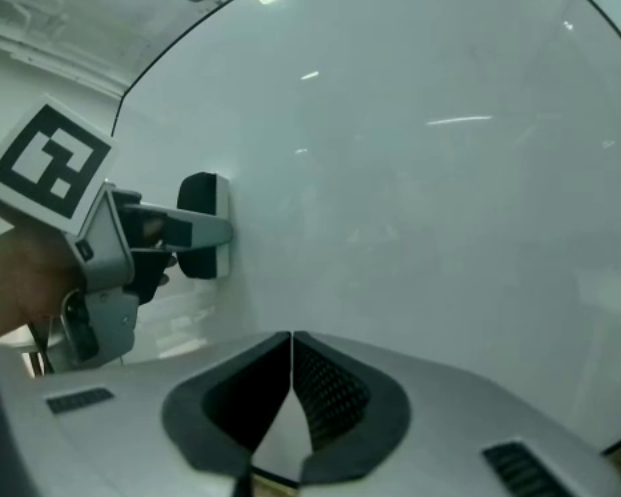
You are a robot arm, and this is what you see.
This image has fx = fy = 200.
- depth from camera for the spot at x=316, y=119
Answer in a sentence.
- In camera coordinates, the spot at x=316, y=119 has a depth of 165 millimeters.
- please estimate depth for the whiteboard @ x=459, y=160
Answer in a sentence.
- The depth at the whiteboard @ x=459, y=160 is 126 millimeters.
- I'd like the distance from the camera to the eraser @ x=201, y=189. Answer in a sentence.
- Judging by eye, the eraser @ x=201, y=189 is 184 millimeters from the camera.
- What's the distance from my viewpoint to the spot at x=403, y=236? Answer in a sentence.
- The z-distance from the camera to the spot at x=403, y=236 is 142 millimeters.
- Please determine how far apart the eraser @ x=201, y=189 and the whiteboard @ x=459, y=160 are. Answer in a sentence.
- distance from the eraser @ x=201, y=189 to the whiteboard @ x=459, y=160 is roughly 232 millimeters
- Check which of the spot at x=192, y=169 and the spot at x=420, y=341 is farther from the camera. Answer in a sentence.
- Between the spot at x=192, y=169 and the spot at x=420, y=341, the greater distance from the camera belongs to the spot at x=192, y=169.
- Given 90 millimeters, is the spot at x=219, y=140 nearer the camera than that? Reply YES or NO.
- NO.
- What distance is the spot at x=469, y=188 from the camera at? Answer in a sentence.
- The distance between the lens and the spot at x=469, y=188 is 125 millimeters.
